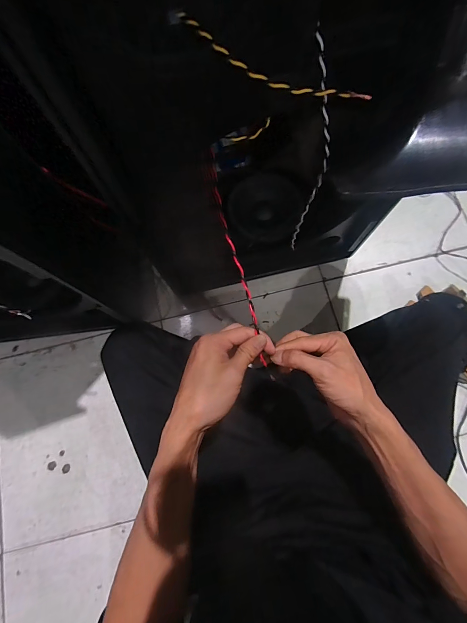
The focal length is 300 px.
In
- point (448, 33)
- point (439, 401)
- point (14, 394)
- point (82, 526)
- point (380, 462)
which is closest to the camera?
point (448, 33)

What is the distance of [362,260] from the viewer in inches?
28.16

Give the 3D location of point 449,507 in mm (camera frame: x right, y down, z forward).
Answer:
(216, 196, 298)

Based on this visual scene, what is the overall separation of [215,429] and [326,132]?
0.414 metres

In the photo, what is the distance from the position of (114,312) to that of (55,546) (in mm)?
491

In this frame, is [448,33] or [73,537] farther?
[73,537]

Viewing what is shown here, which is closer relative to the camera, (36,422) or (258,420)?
(258,420)

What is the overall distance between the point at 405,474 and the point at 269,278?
18.73 inches

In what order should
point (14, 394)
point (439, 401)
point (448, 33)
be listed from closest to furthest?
point (448, 33) → point (439, 401) → point (14, 394)

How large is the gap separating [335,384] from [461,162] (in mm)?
219

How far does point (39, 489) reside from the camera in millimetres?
623

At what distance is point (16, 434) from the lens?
654 mm

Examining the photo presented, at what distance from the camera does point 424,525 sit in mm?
309

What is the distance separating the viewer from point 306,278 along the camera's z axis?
0.712 m

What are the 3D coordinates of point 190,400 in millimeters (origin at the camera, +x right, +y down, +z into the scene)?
(-40, 84, 278)

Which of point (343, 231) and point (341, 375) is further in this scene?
point (343, 231)

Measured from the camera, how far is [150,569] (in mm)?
284

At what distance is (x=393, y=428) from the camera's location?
1.009ft

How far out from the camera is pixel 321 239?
2.056 ft

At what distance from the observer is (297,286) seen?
0.711 metres

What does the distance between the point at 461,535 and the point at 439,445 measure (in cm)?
18.9

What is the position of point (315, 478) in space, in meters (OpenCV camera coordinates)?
(0.116, 0.235, 0.418)

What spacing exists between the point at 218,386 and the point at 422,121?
0.965 ft
